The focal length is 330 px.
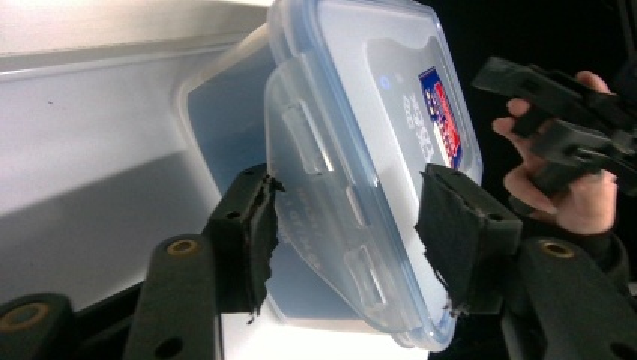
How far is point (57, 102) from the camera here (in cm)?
9.5

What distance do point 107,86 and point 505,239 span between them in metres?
0.124

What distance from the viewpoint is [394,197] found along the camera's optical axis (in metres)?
0.094

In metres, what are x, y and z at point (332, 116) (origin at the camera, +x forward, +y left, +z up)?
(0.080, -0.004, 0.015)

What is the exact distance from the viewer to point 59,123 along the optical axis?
3.72 inches

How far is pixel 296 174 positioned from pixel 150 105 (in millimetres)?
67

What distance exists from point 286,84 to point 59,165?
70 mm

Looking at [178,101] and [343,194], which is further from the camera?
[178,101]

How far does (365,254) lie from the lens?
0.294 feet

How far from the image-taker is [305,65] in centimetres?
7.7

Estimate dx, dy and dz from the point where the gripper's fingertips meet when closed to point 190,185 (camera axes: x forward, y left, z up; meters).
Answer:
(0.011, 0.059, 0.004)

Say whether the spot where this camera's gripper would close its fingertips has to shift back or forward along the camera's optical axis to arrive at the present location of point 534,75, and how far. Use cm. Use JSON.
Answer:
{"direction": "forward", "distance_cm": 13.9}

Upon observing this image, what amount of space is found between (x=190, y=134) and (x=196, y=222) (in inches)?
1.38

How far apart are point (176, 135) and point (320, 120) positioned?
71mm

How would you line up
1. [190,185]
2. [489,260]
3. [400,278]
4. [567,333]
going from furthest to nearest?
[190,185] → [400,278] → [489,260] → [567,333]

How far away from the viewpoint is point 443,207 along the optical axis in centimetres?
8.1

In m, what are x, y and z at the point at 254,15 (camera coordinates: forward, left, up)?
(0.168, 0.032, 0.085)

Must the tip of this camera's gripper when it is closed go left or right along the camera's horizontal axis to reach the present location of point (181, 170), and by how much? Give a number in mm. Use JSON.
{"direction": "left", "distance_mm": 62}

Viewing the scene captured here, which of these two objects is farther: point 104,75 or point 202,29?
point 202,29

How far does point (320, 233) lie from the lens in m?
0.095

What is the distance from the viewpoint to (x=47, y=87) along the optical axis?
94 mm

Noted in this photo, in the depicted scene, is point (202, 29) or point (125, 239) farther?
point (202, 29)

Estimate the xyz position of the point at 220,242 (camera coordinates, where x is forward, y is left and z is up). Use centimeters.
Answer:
(7.2, 2.2, -1.4)

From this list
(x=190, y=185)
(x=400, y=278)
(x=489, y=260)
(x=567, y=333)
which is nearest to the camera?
(x=567, y=333)

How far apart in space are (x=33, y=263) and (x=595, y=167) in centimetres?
28.1

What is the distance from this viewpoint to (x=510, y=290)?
6.6 cm

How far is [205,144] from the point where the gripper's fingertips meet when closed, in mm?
56
